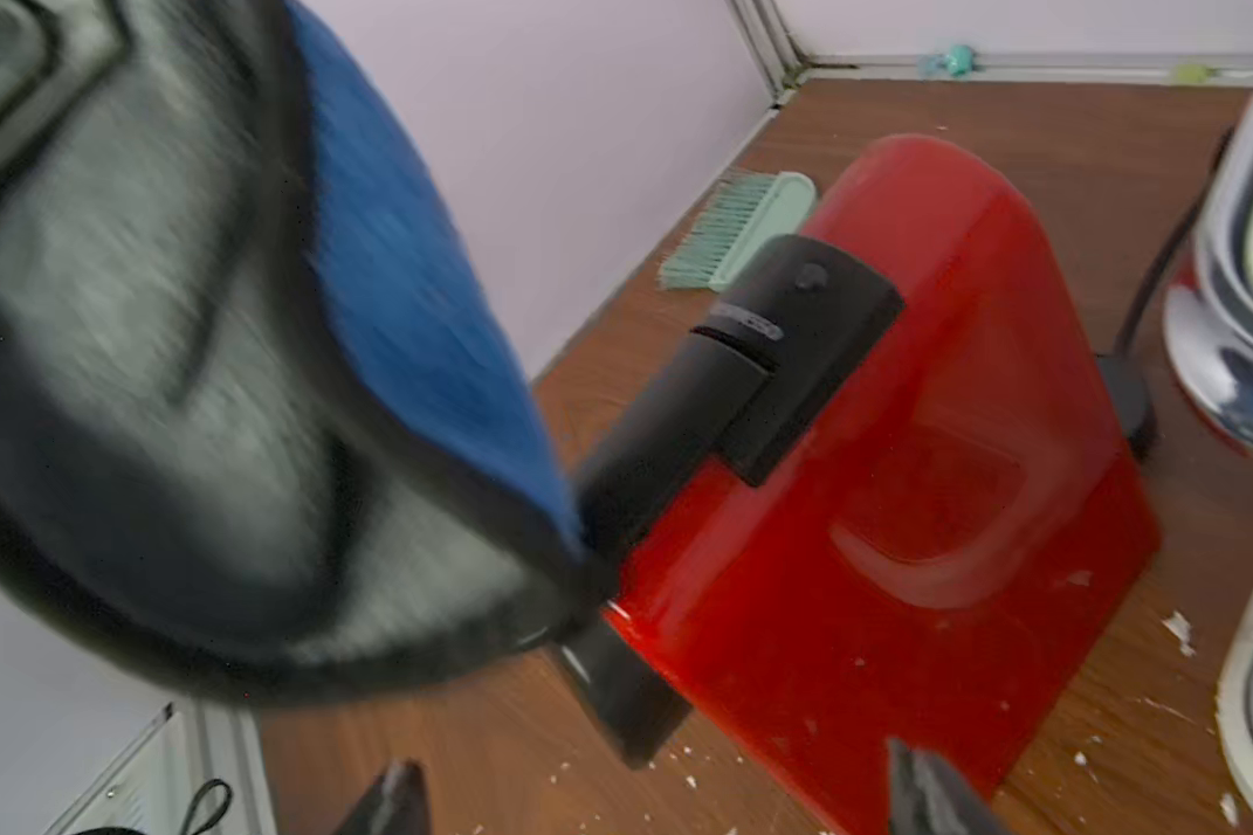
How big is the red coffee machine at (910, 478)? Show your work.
Actual size ~ 17.4 cm
Edges: (712, 718), (1066, 291)
Size in pixels = sqrt((1066 - 712)**2 + (718 - 291)**2) = 555 px
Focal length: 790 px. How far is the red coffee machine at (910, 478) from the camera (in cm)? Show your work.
Distance = focal length * actual size / size in pixels = 790 * 17.4 / 555 = 24.8 cm
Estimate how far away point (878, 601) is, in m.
0.25
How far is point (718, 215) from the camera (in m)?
0.69
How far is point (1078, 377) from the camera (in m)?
0.28
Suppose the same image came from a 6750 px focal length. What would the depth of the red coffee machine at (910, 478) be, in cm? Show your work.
Distance = focal length * actual size / size in pixels = 6750 * 17.4 / 555 = 211.6 cm
